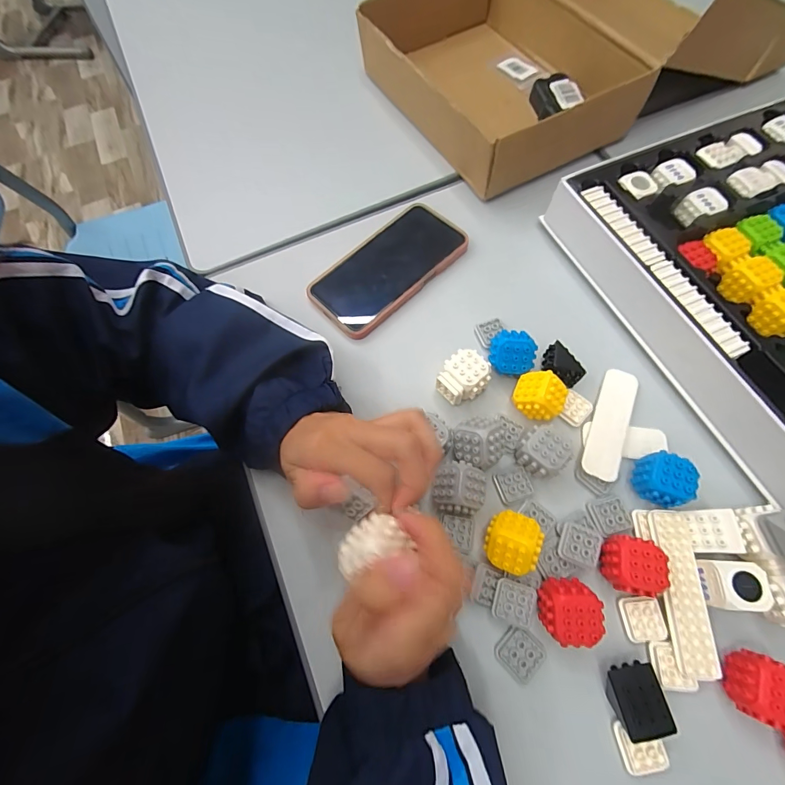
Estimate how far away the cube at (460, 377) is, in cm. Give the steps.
Edge pixels: (443, 397), (483, 357)
Physical size parallel to the image plane ≈ 4.9 cm
Size in the image = sqrt((483 - 443)^2 + (397 - 357)^2) = 57 px
Focal length ≈ 380 px
Depth = focal length * physical size / size in the image = 380 * 4.9 / 57 = 32.7 cm
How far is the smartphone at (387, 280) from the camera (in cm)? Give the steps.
Edge pixels: (329, 318), (445, 219)
Physical size parallel to the image plane ≈ 15.7 cm
Size in the image = sqrt((445 - 329)^2 + (318 - 219)^2) = 153 px
Depth = focal length * physical size / size in the image = 380 * 15.7 / 153 = 39.0 cm
